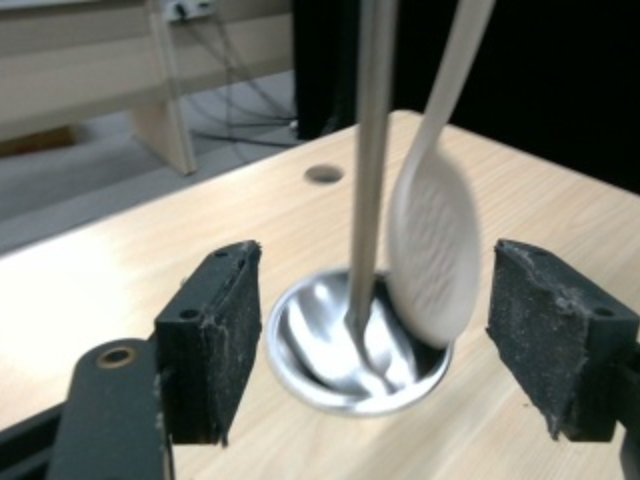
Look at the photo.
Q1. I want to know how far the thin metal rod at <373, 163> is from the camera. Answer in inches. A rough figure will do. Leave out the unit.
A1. 10

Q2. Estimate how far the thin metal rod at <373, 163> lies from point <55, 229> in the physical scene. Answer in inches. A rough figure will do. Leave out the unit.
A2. 63

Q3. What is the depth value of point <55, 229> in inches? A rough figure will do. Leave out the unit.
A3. 61

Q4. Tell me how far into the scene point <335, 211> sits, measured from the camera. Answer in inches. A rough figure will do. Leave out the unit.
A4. 19

